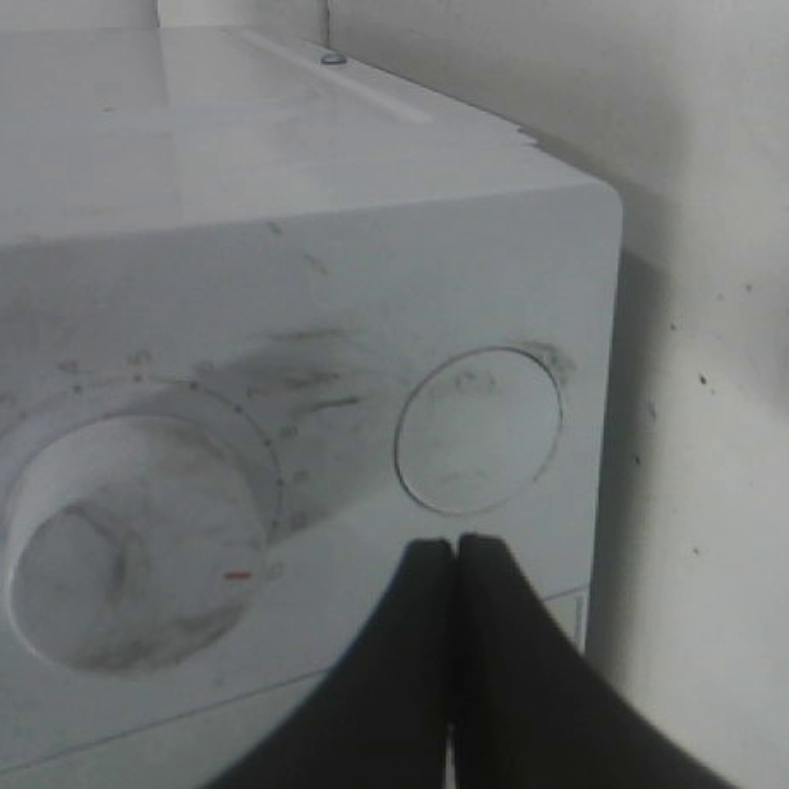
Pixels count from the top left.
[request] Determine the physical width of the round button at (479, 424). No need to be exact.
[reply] 35 millimeters, roughly.
